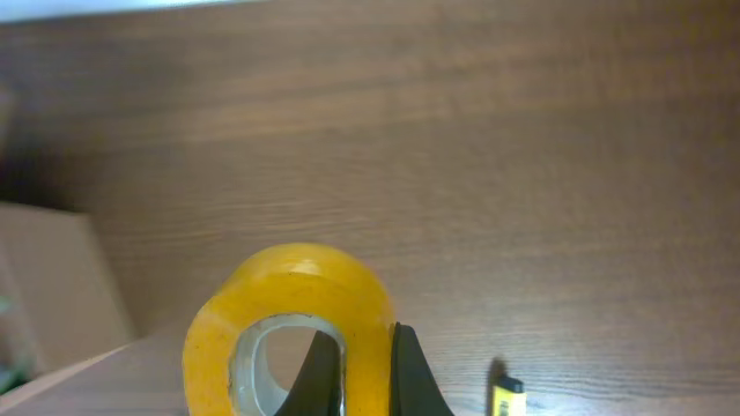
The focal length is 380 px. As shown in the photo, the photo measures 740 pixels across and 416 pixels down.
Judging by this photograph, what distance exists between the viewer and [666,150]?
1.165ft

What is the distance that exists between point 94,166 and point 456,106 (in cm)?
36.4

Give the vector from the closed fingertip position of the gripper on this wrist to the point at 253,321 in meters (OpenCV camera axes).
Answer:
(-0.025, -0.009, -0.011)

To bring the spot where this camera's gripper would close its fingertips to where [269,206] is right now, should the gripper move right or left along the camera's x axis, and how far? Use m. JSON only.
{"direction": "left", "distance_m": 0.092}

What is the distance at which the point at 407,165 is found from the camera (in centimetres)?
35.9

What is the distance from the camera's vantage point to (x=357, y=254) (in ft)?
1.146

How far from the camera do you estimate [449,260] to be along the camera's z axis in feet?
1.136

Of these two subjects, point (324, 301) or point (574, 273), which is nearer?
point (324, 301)

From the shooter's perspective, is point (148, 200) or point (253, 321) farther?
point (148, 200)

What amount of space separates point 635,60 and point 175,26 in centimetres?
46.9

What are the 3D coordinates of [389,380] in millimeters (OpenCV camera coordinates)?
(5, 39, 85)

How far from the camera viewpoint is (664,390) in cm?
32.7

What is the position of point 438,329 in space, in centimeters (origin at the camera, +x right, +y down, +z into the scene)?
(6.5, 11.1, 33.8)

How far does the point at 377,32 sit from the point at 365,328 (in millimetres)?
360

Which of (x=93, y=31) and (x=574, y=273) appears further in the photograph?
(x=93, y=31)

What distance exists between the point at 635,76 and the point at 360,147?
0.919ft

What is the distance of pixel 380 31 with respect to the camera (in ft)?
1.248

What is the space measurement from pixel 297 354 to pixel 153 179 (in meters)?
0.219

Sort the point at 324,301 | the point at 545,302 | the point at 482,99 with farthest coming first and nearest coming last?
1. the point at 482,99
2. the point at 545,302
3. the point at 324,301

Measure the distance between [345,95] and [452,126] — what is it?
11.0cm

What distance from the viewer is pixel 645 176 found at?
35.2cm

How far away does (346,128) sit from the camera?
1.203ft

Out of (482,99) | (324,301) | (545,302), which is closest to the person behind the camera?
(324,301)

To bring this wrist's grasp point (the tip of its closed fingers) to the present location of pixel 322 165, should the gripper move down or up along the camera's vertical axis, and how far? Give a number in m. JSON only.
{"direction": "up", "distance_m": 0.074}

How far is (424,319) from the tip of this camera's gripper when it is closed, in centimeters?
26.0

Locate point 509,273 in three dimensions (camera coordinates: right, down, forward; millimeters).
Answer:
(131, 61, 343)

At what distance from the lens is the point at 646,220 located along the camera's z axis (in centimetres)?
34.6
